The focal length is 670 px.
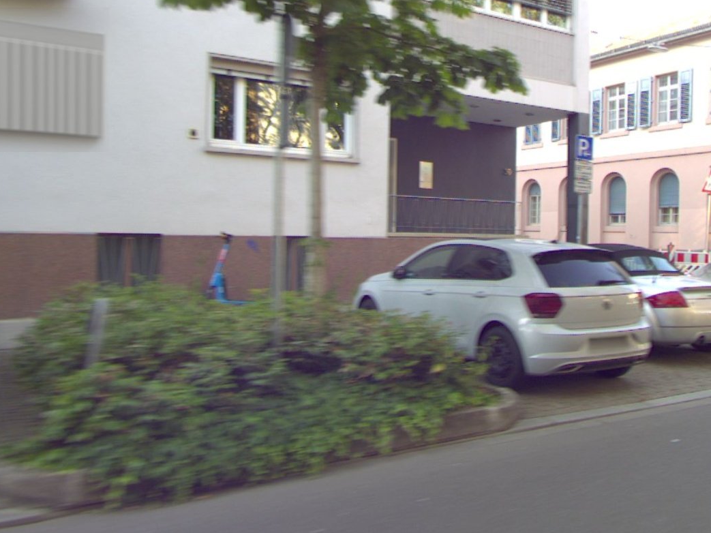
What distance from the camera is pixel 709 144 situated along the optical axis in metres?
23.9

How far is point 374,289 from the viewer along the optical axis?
28.0 feet

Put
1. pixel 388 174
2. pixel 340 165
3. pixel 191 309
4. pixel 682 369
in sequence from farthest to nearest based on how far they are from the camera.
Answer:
pixel 388 174 > pixel 340 165 > pixel 682 369 > pixel 191 309

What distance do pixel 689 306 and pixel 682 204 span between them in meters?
19.2

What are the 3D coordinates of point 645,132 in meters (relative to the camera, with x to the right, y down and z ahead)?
(11.63, -5.14, 26.23)

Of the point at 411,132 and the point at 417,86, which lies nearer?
the point at 417,86

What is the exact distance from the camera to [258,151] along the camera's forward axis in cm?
1131

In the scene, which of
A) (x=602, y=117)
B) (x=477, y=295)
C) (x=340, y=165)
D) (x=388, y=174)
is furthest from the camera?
(x=602, y=117)

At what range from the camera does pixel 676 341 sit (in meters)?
9.07

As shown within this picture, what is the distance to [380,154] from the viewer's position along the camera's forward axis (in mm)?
12445

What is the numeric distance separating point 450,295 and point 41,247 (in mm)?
6167

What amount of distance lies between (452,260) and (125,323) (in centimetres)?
361

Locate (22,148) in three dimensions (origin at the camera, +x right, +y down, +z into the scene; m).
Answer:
(-4.70, -1.61, 9.61)

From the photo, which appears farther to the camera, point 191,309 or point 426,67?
point 426,67

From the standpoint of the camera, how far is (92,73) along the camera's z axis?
9.97 metres

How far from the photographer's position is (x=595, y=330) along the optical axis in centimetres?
631

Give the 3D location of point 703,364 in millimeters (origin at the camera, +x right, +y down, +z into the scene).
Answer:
(4038, 1098, 7711)

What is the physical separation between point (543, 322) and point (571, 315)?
0.30 metres

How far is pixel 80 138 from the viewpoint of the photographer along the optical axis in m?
9.97

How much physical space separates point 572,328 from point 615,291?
73 centimetres

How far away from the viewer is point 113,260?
1045 cm

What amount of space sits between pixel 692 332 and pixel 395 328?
4391 millimetres
